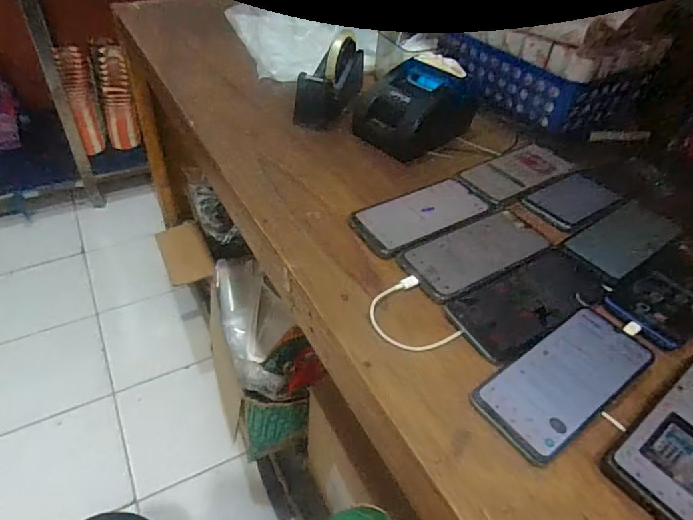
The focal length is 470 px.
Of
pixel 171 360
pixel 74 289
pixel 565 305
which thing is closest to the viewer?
pixel 565 305

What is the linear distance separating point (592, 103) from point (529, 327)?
0.442 meters

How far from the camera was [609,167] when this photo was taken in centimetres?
68.1

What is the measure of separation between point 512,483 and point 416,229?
28.9 cm

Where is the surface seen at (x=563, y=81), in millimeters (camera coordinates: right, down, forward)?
(318, -263, 713)

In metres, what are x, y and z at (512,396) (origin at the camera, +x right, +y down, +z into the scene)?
(0.140, 0.116, 0.408)

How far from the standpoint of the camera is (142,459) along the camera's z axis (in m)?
1.089

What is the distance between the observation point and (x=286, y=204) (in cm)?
58.9

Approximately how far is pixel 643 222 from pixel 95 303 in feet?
4.958

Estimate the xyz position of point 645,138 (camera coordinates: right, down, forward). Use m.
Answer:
(0.436, -0.178, 0.718)

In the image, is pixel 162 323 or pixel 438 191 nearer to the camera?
pixel 438 191

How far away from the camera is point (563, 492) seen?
1.187ft

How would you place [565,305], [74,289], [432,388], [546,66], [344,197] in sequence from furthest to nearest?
[74,289]
[546,66]
[344,197]
[565,305]
[432,388]

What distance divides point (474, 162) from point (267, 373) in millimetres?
553

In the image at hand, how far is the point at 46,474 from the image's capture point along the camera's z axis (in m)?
1.037

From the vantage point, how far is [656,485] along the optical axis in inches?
14.22

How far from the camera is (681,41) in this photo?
0.753 m

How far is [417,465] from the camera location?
37.8 centimetres

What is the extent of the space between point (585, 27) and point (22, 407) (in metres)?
1.464

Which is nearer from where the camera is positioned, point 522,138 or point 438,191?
point 438,191

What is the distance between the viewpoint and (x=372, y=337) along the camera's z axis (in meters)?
0.449

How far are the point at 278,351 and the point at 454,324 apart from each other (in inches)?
20.09

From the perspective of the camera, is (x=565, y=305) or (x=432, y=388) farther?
(x=565, y=305)
